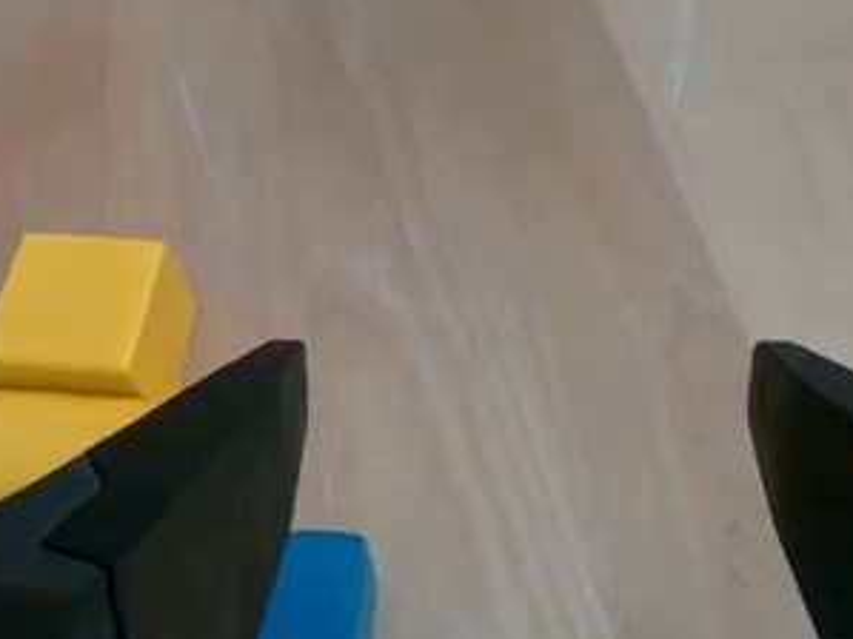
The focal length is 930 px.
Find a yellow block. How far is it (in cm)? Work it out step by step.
Location: (89, 309)
Edges: (81, 391), (95, 235)
Size in pixels = sqrt((95 - 81)^2 + (391 - 235)^2) = 157 px
Actual size: about 3.2 cm
Distance = focal length * actual size / size in pixels = 930 * 3.2 / 157 = 19.0 cm
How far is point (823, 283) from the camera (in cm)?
21.3
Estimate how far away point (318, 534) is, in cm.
15.4
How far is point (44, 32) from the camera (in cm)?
26.4
